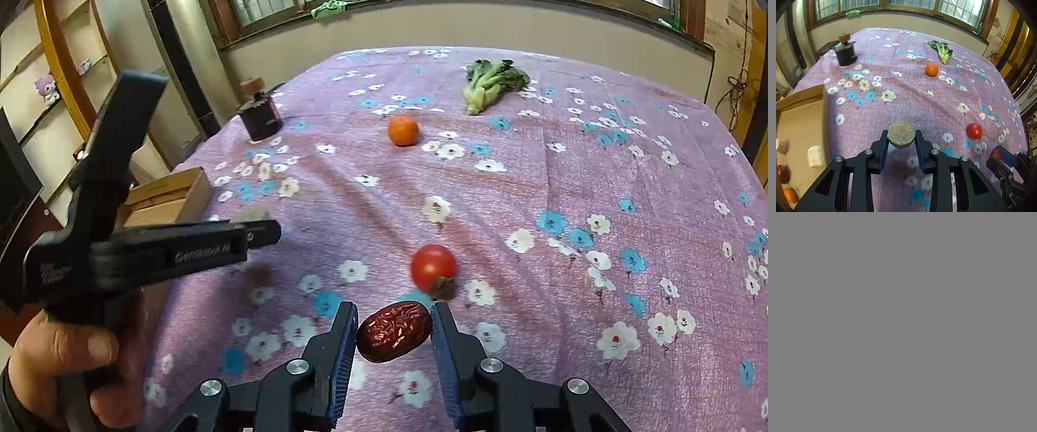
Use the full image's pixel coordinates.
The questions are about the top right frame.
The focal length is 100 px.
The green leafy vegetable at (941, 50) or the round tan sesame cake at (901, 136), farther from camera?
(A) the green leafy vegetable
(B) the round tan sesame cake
A
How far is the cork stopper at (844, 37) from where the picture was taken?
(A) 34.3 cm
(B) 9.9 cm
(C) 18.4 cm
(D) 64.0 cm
C
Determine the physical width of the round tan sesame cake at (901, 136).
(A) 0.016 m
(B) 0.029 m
B
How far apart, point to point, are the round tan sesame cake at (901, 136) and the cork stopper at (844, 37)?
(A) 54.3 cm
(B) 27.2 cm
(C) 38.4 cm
B
